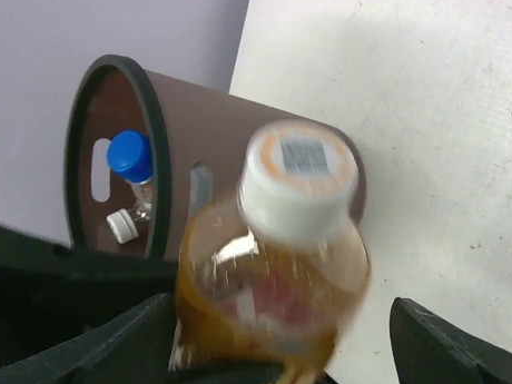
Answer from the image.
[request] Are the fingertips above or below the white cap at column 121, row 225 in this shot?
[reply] below
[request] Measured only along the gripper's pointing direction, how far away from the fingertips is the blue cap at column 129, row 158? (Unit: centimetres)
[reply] 14.6 centimetres
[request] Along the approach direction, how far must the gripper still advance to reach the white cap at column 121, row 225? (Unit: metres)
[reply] 0.211 metres
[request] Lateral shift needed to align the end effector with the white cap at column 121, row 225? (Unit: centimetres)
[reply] 16.0 centimetres left
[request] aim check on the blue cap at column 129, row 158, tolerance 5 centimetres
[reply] no
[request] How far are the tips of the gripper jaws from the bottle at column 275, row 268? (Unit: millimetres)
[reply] 16 millimetres
